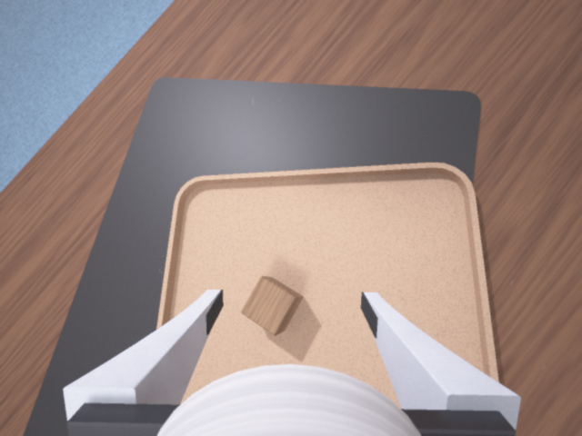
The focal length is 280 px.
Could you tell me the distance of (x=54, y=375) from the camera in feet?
1.102

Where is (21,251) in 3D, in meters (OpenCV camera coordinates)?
(-0.375, 0.046, 0.396)

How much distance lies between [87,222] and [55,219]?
5.8cm

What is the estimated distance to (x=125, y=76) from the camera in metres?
0.434

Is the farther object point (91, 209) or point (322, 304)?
point (91, 209)

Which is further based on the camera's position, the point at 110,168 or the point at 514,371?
the point at 110,168

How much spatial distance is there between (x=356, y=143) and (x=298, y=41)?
17.1cm

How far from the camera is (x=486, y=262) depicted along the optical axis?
26.5 centimetres

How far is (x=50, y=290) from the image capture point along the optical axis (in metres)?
0.369

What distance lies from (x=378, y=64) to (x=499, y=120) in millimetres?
146

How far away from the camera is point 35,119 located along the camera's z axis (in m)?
1.715

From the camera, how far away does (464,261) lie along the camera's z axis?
0.265 meters

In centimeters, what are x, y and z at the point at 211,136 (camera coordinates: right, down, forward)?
(-10.3, -10.5, 36.8)

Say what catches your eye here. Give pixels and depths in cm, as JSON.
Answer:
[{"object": "block", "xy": [272, 305], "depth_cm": 25.7}, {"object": "tray", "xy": [329, 264], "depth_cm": 29.2}]

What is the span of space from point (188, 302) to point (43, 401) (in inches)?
8.35

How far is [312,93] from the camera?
35.0 centimetres

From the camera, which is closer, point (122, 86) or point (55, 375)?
point (55, 375)

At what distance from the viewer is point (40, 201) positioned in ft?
1.348
